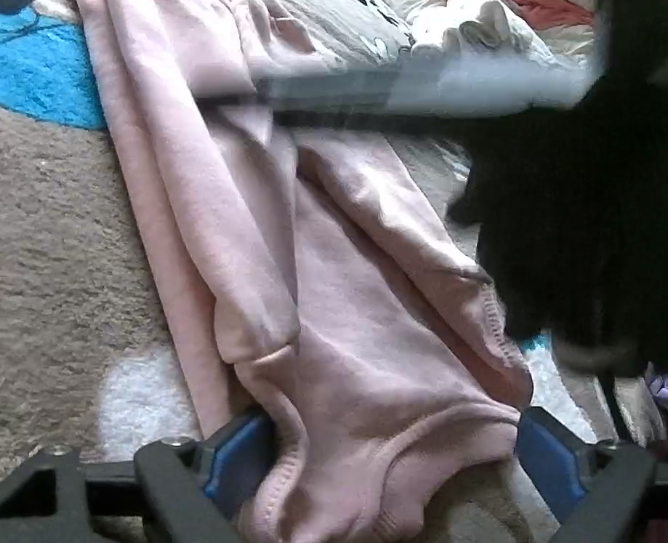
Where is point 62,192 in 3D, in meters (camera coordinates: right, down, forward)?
(-0.085, -0.025, 0.153)

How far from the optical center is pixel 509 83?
0.149 meters

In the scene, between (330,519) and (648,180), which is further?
(648,180)

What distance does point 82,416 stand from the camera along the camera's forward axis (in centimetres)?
11.6

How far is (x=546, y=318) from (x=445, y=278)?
0.062 metres

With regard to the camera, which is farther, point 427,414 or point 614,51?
point 427,414

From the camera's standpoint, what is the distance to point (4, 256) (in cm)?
12.5

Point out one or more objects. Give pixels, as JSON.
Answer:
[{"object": "pink garment", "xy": [265, 231]}]

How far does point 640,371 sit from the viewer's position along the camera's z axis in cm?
21.1

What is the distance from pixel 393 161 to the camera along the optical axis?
0.320 meters

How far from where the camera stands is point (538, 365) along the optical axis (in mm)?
339

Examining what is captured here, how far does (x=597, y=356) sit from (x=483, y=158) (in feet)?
0.347

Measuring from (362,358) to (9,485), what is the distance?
143mm

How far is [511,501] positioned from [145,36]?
25.7cm

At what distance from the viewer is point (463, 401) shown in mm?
234

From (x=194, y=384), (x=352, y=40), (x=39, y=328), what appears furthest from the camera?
(x=352, y=40)

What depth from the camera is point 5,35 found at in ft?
0.559

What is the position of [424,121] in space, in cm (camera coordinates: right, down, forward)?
(2.7, -4.6, 15.9)
